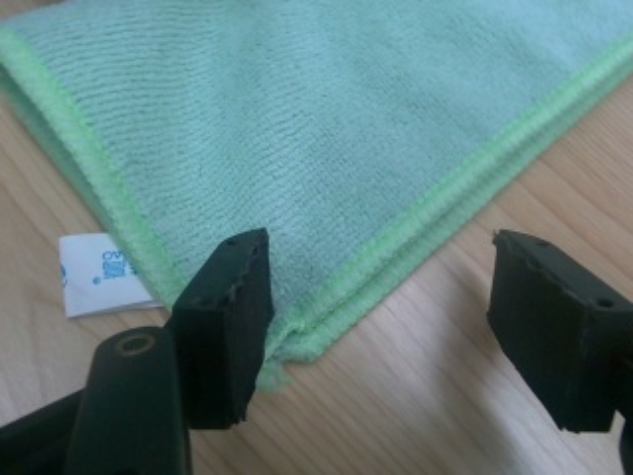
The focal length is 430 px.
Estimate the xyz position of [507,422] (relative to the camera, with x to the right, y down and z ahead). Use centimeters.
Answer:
(4.6, 4.5, 10.0)

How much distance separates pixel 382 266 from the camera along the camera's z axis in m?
0.104

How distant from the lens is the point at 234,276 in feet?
0.245

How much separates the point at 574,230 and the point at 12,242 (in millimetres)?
154

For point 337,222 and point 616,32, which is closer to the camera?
point 337,222

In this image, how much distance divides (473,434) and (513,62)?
11.2cm

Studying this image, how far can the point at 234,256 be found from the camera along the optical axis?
83 millimetres

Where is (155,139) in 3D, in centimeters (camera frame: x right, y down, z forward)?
(-4.0, -2.5, 11.1)

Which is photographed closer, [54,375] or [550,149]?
[54,375]

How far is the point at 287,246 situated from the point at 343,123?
1.56 inches

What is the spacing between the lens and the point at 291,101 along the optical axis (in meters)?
0.120

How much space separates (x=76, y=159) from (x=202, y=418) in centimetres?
7.0

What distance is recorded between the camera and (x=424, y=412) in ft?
0.333

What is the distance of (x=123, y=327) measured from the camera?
0.110 metres

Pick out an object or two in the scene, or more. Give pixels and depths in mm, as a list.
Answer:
- white tag (95,274): 115 mm

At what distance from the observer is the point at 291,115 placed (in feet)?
0.384

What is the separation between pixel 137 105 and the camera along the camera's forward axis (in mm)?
112

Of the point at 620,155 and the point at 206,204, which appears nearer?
the point at 206,204
